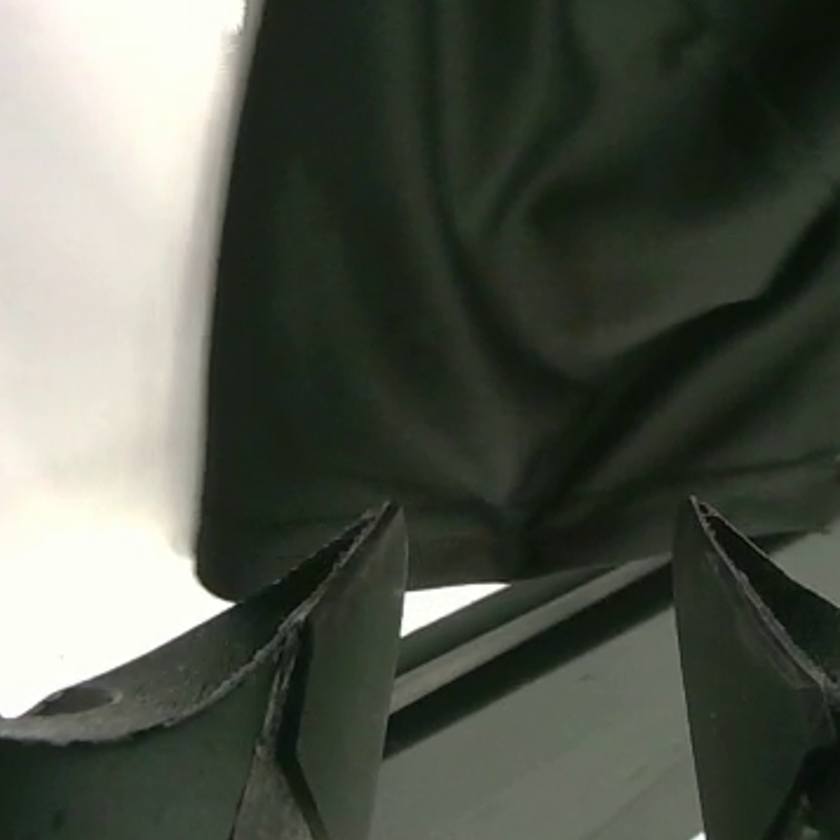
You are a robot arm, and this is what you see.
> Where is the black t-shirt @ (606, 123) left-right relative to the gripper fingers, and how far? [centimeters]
It comes to 1.3 cm to the right.
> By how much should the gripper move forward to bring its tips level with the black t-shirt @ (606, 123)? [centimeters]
Close to 6.5 cm.
